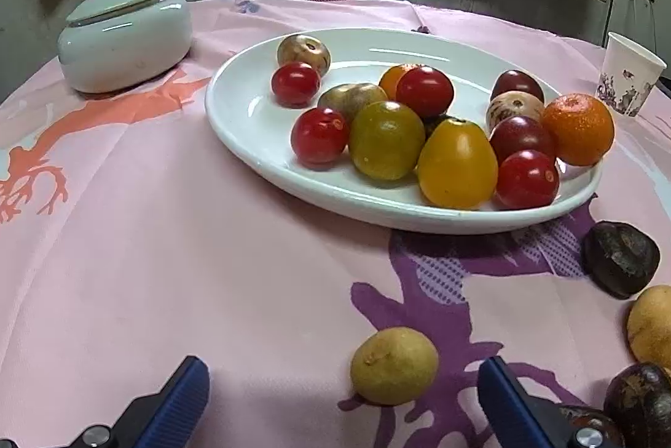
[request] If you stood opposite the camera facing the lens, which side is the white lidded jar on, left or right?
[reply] right
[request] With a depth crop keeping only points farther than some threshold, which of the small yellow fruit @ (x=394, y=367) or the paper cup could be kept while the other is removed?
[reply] the paper cup
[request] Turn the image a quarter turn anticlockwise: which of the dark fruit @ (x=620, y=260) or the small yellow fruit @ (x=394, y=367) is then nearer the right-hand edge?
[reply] the small yellow fruit
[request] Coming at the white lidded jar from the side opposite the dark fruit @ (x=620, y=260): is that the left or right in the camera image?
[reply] left
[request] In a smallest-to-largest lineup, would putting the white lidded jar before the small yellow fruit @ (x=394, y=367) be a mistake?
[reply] yes
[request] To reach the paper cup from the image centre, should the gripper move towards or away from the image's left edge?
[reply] away from
